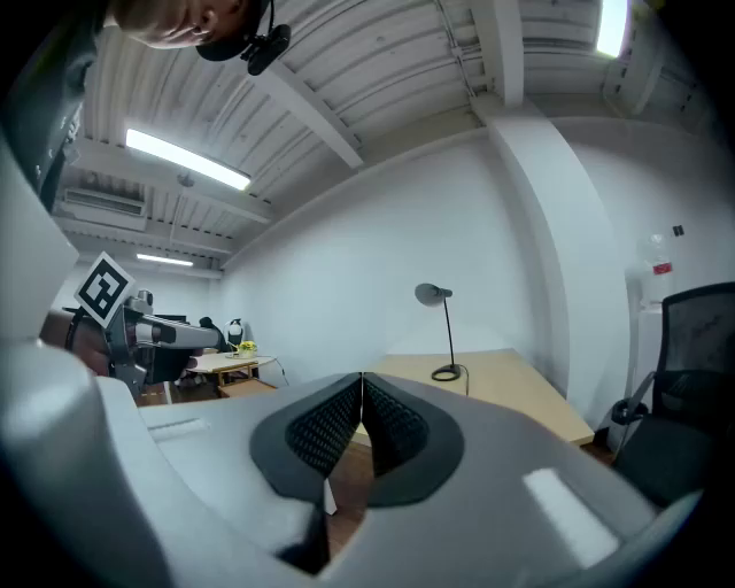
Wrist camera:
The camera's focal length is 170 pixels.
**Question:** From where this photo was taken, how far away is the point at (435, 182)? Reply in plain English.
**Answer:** Somewhere near 134 centimeters.

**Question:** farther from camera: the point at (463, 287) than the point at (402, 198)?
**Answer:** No.

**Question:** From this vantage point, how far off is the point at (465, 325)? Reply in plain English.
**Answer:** Roughly 109 centimeters.

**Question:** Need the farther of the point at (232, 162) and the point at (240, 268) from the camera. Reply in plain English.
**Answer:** The point at (240, 268) lies farther out.

